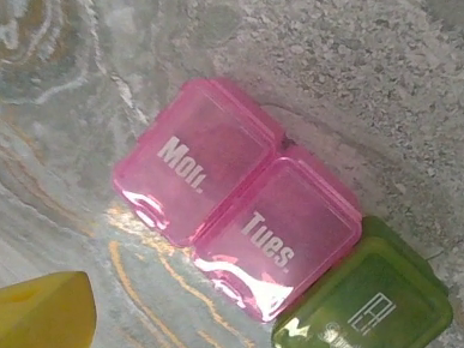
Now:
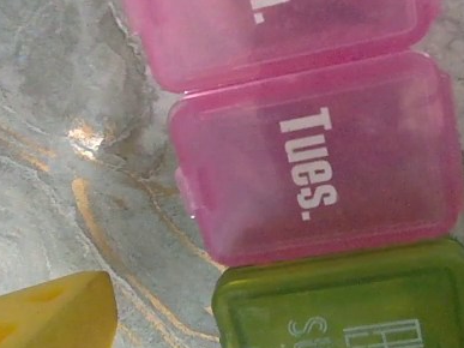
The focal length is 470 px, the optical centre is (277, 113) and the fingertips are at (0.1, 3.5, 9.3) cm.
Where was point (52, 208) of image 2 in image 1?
[95, 262]
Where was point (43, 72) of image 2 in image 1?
[92, 173]
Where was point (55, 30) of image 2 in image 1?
[100, 147]
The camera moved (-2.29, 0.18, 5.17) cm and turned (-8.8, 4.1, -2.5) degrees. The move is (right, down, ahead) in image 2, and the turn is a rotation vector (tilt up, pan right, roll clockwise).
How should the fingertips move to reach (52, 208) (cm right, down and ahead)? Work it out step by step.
Match in image 1: (95, 262)
Lens distortion: small
Without the rotation = (95, 262) rotated by (8.8, -4.1, 2.5) degrees = (58, 180)
Parallax in y = 180 − 208 = -28 px
Pixels from centre = 180 − 113 = 67 px
Depth = (focal length × move down − pixels from centre × move ahead) / parallax = (470 × 0.18 − 67 × 5.17) / (-28) = (84.6 − 346.39) / (-28) = -261.79 / (-28) = 9.3 cm
Right of the camera = (x − centre x) × depth / focal length = (52 − 277) × 9.3 / 470 = -4.5 cm
Down from the camera = (y − centre y) × depth / focal length = (208 − 113) × 9.3 / 470 = 1.9 cm
From the fingertips = (right, down, depth) − fingertips = (-4.5, 1.9, 9.3) − (0.1, 3.5, 9.3) = (-4.6, -1.6, 0.0) cm
Between the fingers? maybe
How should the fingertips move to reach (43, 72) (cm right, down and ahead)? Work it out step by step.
Match in image 1: (92, 173)
Lens distortion: small
Without the rotation = (92, 173) rotated by (8.8, -4.1, 2.5) degrees = (52, 92)
Parallax in y = 92 − 72 = 20 px
Pixels from centre = 92 − 113 = -21 px
Depth = (focal length × move down − pixels from centre × move ahead) / parallax = (470 × 0.18 − (-21) × 5.17) / 20 = (84.6 − (-108.57)) / 20 = 193.17 / 20 = 9.7 cm
Right of the camera = (x − centre x) × depth / focal length = (43 − 277) × 9.7 / 470 = -4.8 cm
Down from the camera = (y − centre y) × depth / focal length = (72 − 113) × 9.7 / 470 = -0.8 cm
From the fingertips = (right, down, depth) − fingertips = (-4.8, -0.8, 9.7) − (0.1, 3.5, 9.3) = (-4.9, -4.3, 0.4) cm
Between the fingers? no
